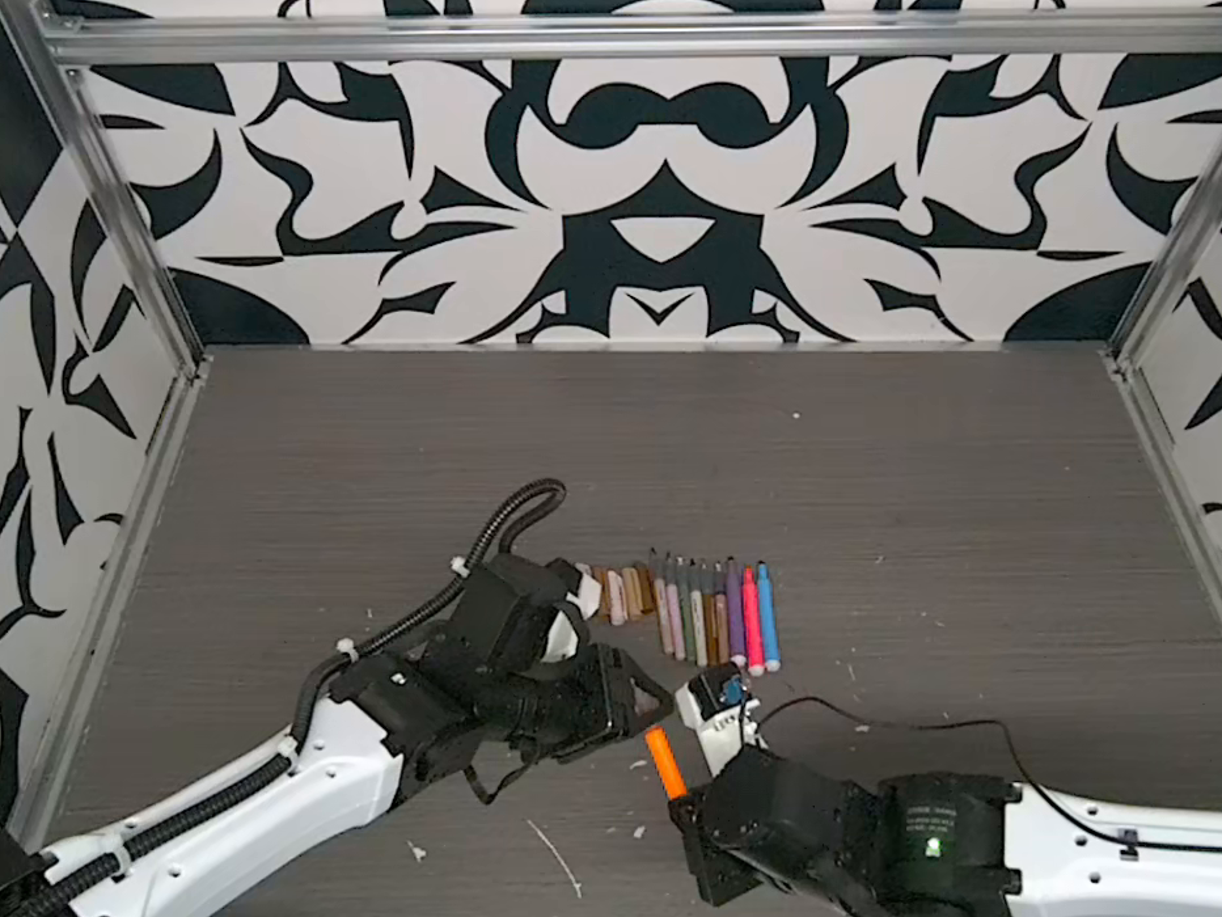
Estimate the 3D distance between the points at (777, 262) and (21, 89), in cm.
80.6
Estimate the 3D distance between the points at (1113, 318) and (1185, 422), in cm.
16.5
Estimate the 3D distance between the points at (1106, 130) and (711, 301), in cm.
46.4
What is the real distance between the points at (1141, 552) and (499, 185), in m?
0.812
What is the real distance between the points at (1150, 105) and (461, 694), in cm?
91.4
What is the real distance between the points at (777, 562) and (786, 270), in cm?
37.2
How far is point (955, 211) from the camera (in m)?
1.141
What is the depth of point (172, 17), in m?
0.954
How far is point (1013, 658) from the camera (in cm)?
97.2
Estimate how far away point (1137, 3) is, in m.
0.953
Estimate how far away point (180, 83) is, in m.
1.002
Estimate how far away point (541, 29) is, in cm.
97.4
